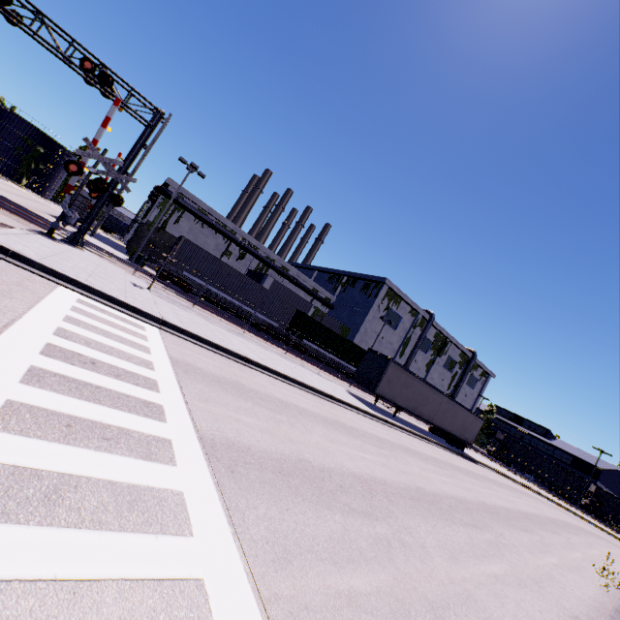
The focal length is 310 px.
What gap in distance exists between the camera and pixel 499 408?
229ft

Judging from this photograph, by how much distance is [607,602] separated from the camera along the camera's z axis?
8.59 metres

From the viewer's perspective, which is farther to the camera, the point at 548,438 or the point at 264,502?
the point at 548,438

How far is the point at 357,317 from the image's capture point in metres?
48.4

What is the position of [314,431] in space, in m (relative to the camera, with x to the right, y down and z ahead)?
(0.12, 3.44, 8.78)

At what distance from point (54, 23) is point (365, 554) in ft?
76.0

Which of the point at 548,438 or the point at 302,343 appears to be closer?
the point at 302,343

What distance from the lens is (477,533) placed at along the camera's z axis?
26.3ft

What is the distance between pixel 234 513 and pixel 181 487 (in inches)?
27.0

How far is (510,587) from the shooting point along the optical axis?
5883mm

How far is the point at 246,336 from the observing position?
22688 millimetres

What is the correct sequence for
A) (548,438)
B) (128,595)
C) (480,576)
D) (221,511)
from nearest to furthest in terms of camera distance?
(128,595), (221,511), (480,576), (548,438)

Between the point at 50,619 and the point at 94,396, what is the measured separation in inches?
118

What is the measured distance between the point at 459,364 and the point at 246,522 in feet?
219

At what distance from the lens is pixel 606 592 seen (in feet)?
31.3

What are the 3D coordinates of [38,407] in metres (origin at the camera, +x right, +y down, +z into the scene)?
(-3.07, 1.10, 3.51)

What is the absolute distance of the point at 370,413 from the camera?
18.3 m

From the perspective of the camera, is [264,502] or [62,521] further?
[264,502]

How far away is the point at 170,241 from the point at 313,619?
142 ft

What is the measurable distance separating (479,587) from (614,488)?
82.9 metres

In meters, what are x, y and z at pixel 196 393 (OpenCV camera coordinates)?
(-2.41, 1.77, 6.56)

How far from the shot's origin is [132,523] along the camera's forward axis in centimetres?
274

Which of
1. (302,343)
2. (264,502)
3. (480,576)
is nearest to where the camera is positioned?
(264,502)
